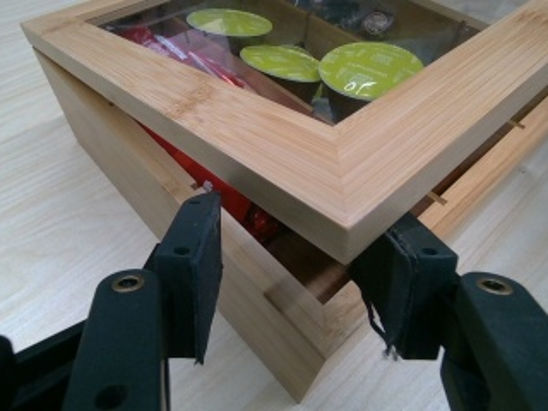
When the point at x=83, y=117 and the point at x=228, y=228 are compared by distance to the camera, the closer is the point at x=228, y=228.
From the viewpoint of this photo, the point at x=113, y=226 is 0.222 m away.
The image puts the point at x=393, y=293 at a depth of 0.081 m.
The point at x=341, y=271 has a depth from the camera of 0.203 m.
The distance between the lens and the point at x=129, y=55 is 0.153 m.
The straight-line distance between the point at x=83, y=117 and the point at x=393, y=293 is 0.195 m.
The image puts the point at x=125, y=122 at a depth of 0.171 m.
